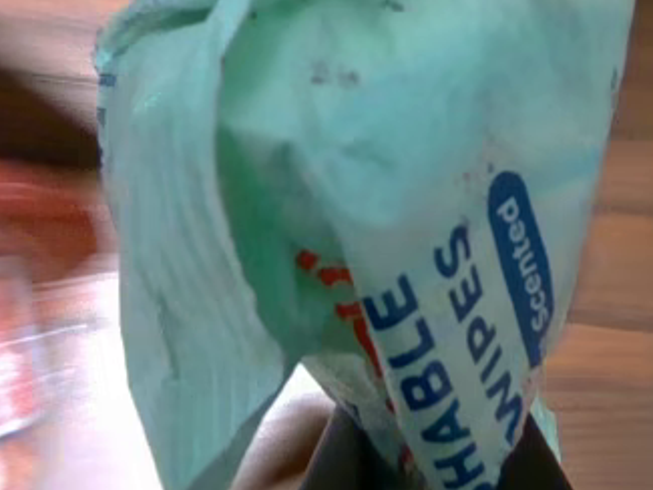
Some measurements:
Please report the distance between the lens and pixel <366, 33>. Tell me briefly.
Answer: 6.5 cm, roughly.
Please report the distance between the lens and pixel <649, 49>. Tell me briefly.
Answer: 11.1 cm, roughly.
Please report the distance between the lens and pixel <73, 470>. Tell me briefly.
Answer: 17.3 cm, roughly.
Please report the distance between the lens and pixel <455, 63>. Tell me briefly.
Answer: 6.3 cm, roughly.
